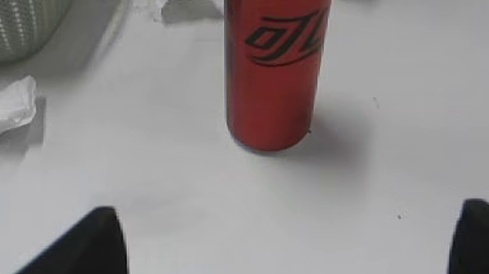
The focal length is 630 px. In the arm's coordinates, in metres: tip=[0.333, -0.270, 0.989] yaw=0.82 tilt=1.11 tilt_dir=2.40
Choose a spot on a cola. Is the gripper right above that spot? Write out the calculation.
Cola: at (278, 33)
Spot straight below the gripper: below the image
Error right in the image: about -0.007 m
Error up in the image: about 0.173 m
Image right, in the arm's axes = (cos(yaw), sin(yaw)) = (cos(0.82), sin(0.82)) = (0.682, 0.731)
Image up, in the arm's axes = (-sin(yaw), cos(yaw)) = (-0.731, 0.682)
Move = error right * image right + error up * image up = -0.007 * (0.682, 0.731) + 0.173 * (-0.731, 0.682) = (-0.131, 0.113) m
Goal = tip + move = (0.333, -0.270) + (-0.131, 0.113) = (0.202, -0.157) m
Distance to move = sqrt((-0.131)^2 + 0.113^2) = 0.173 m
Lined up (within 0.02 m)? 0.173 >= 0.02, so no
